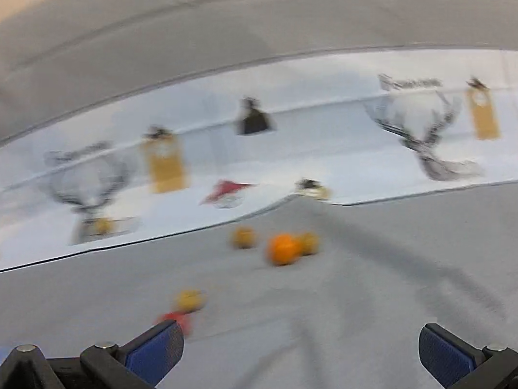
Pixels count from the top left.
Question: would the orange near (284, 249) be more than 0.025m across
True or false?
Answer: true

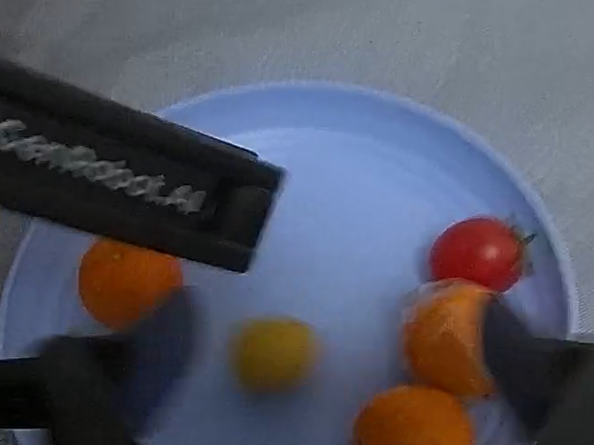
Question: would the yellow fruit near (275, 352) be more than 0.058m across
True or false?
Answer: false

